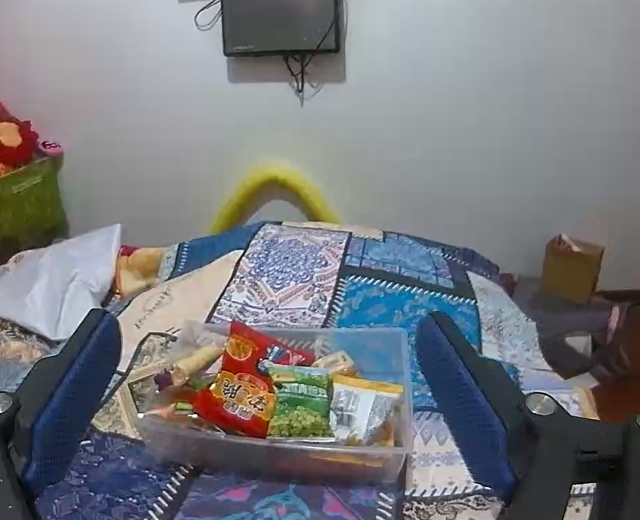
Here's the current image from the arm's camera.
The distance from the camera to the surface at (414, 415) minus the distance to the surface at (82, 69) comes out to -95.0 cm.
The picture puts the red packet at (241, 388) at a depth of 37.5 cm.
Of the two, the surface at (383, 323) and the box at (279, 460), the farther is the surface at (383, 323).
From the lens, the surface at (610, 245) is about 146.3 cm away.
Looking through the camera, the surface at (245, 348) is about 40.0 cm away.
